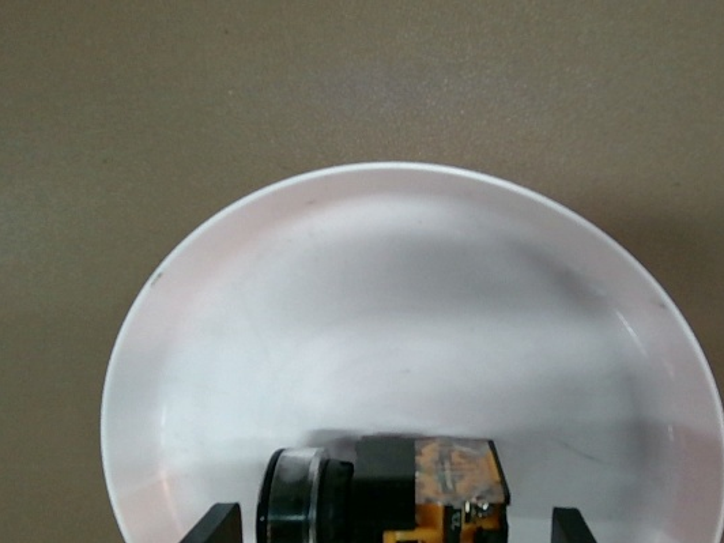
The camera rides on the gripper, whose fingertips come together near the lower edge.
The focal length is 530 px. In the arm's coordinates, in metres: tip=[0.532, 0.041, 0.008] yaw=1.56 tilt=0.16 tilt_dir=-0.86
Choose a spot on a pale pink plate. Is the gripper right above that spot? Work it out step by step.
Pale pink plate: pixel (404, 300)
Where the gripper would land: (401, 520)
Gap right in the image ≈ 0.001 m
Gap up in the image ≈ 0.068 m
Image right, in the arm's axes = (cos(yaw), sin(yaw)) = (cos(1.56), sin(1.56)) = (0.011, 1.000)
Image up, in the arm's axes = (-sin(yaw), cos(yaw)) = (-1.000, 0.011)
Move = gap right * image right + gap up * image up = 0.001 * (0.011, 1.000) + 0.068 * (-1.000, 0.011) = (-0.068, 0.002) m
Target = tip + move = (0.532, 0.041) + (-0.068, 0.002) = (0.464, 0.043) m
Length of the move = sqrt((-0.068)^2 + 0.002^2) = 0.068 m
Lined up (within 0.02 m)? 0.068 >= 0.02, so no
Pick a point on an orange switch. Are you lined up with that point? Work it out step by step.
Orange switch: pixel (393, 511)
Where the gripper would land: (401, 520)
Gap right in the image ≈ 0.003 m
Gap up in the image ≈ 0.018 m
Image right, in the arm's axes = (cos(yaw), sin(yaw)) = (cos(1.56), sin(1.56)) = (0.011, 1.000)
Image up, in the arm's axes = (-sin(yaw), cos(yaw)) = (-1.000, 0.011)
Move = gap right * image right + gap up * image up = 0.003 * (0.011, 1.000) + 0.018 * (-1.000, 0.011) = (-0.018, 0.003) m
Target = tip + move = (0.532, 0.041) + (-0.018, 0.003) = (0.514, 0.044) m
Length of the move = sqrt((-0.018)^2 + 0.003^2) = 0.018 m
Lined up (within 0.02 m)? 0.018 < 0.02, so yes
